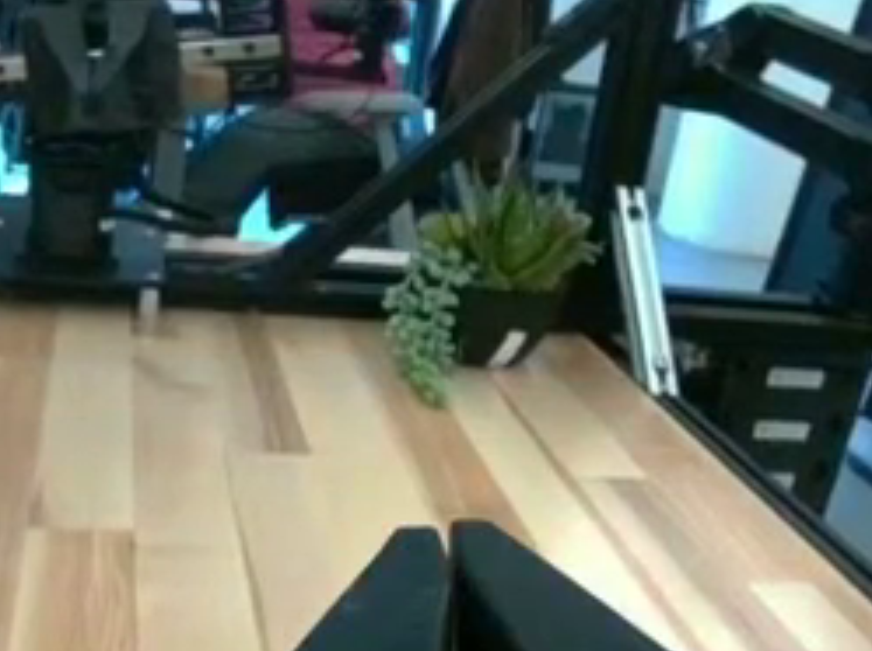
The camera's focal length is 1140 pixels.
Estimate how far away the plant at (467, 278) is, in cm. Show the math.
Physical size ~ 13.9 cm
Edges: (392, 352), (555, 193)
Size in the image = sqrt((555 - 392)**2 + (352 - 193)**2) = 228 px
Depth = focal length * physical size / size in the image = 1140 * 13.9 / 228 = 69.5 cm
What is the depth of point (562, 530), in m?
0.531
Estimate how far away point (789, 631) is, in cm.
47.2
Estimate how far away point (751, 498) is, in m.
0.592
